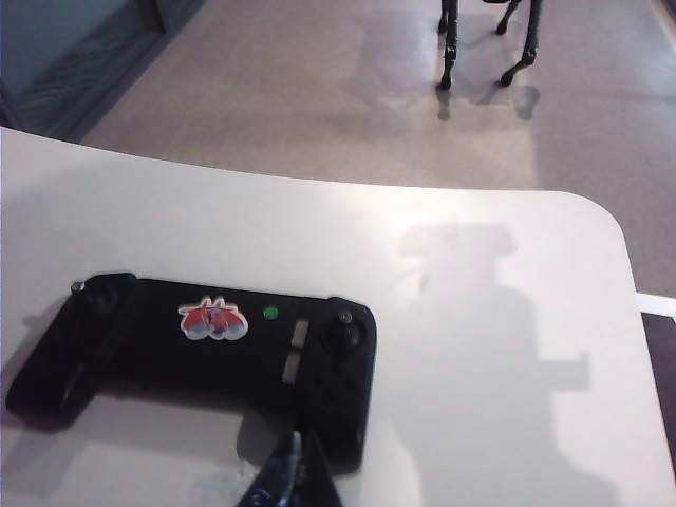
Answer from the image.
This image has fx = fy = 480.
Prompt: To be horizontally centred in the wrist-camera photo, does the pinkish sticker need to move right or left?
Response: right

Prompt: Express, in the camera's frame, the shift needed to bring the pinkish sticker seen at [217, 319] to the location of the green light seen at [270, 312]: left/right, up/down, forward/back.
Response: right: 3.6 cm, up: 0.4 cm, forward: 0.3 cm

